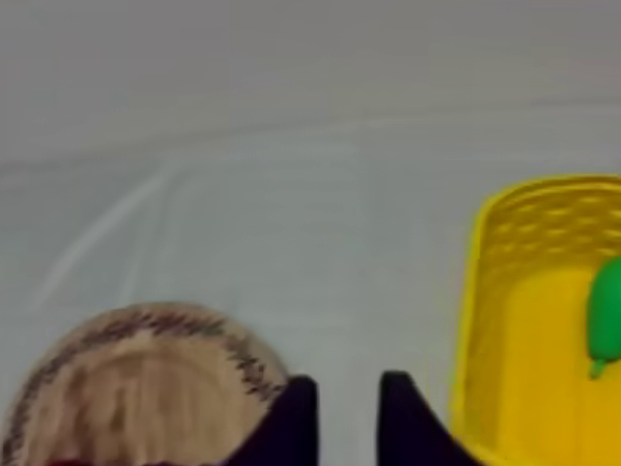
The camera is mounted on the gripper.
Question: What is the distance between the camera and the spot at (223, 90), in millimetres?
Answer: Its depth is about 639 mm.

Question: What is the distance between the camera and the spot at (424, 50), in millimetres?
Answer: Its depth is about 575 mm.

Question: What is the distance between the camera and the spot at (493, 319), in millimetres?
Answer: Its depth is about 448 mm.

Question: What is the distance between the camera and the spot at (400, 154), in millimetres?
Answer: Its depth is about 591 mm.

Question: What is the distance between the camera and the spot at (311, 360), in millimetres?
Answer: Its depth is about 486 mm.

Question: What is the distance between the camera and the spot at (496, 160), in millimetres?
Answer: Its depth is about 559 mm.

